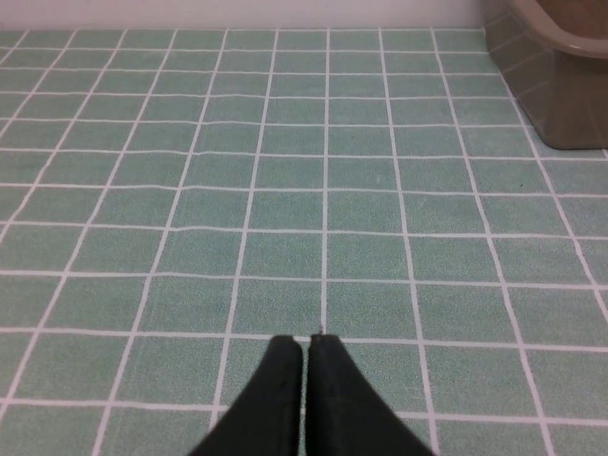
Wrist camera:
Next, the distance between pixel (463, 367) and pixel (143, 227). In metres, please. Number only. 0.187
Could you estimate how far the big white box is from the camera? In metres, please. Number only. not visible
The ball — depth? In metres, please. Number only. not in frame
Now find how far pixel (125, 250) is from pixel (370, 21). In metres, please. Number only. 0.347
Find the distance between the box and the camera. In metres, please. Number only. 0.351
